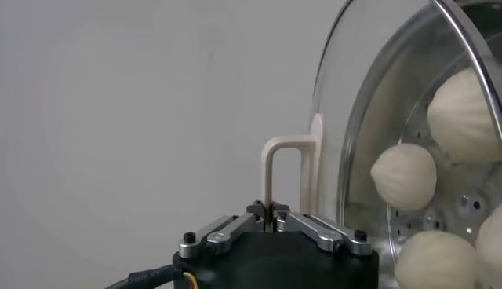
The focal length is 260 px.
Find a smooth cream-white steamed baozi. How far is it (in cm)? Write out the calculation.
Location: (405, 176)
Edge pixels: (394, 145), (416, 209)
Span in the image = √((416 − 394)² + (209 − 145)²) = 68 px
True span ≈ 7.5 cm
Distance from the camera = focal length × true span ÷ span in the image = 260 × 7.5 ÷ 68 = 28.7 cm
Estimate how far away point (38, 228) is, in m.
0.57
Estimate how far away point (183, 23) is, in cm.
52.4
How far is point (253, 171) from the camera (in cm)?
57.0
